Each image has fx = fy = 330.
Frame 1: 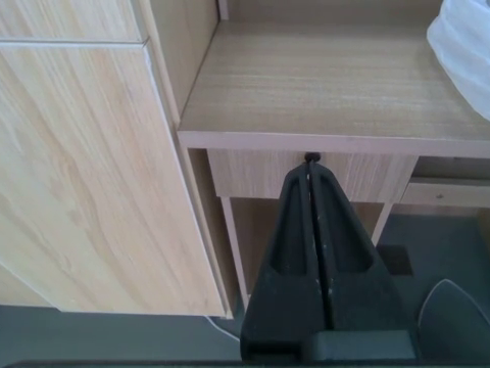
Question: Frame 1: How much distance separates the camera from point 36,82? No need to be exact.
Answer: around 41 cm

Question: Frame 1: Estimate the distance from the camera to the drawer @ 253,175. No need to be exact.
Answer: around 51 cm

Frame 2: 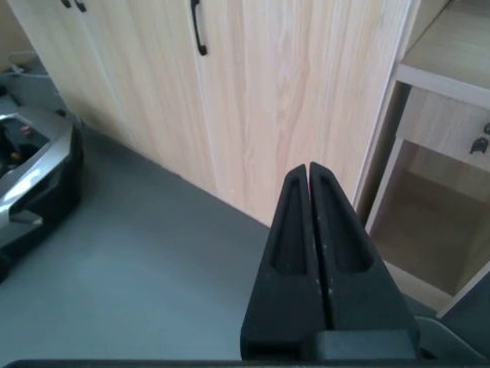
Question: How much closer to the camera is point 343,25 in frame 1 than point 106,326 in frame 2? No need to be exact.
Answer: 34 cm

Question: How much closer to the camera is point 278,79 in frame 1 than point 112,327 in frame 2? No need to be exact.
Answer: 44 cm

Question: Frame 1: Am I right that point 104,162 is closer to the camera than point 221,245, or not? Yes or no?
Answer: yes

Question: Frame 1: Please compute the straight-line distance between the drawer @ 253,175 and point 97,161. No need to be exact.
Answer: around 22 cm

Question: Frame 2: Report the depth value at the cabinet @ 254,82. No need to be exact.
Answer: around 73 cm

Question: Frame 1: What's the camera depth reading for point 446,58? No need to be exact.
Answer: around 45 cm

